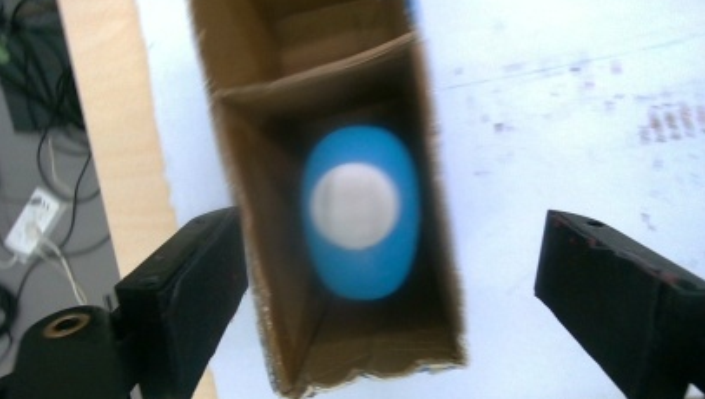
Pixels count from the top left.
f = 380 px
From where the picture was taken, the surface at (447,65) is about 31.9 cm away.
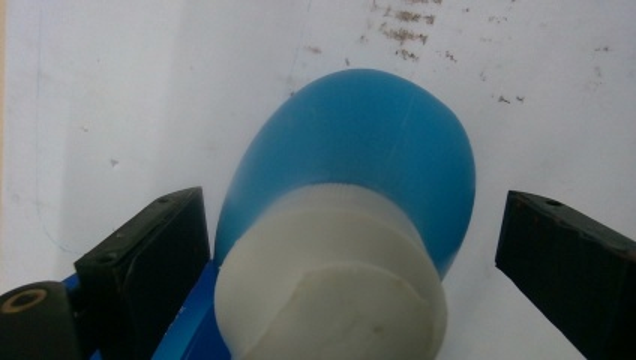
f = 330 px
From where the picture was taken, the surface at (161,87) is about 22.2 cm away.
